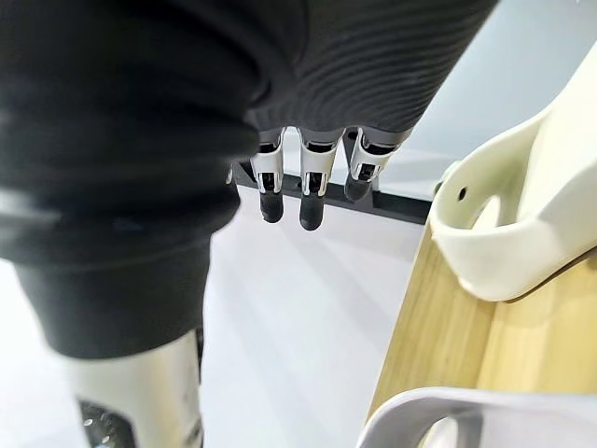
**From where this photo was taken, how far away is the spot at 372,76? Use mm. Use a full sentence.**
From the viewpoint of this photo, the spot at 372,76 is 58 millimetres away.

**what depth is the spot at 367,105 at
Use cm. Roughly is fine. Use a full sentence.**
The distance between the lens and the spot at 367,105 is 7 centimetres.

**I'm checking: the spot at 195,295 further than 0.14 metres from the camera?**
Nope

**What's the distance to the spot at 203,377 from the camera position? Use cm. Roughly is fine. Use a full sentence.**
In camera coordinates, the spot at 203,377 has a depth of 40 centimetres.

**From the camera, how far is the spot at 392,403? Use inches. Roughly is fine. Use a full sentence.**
The spot at 392,403 is at a depth of 7 inches.

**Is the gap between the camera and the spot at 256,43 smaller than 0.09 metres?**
Yep

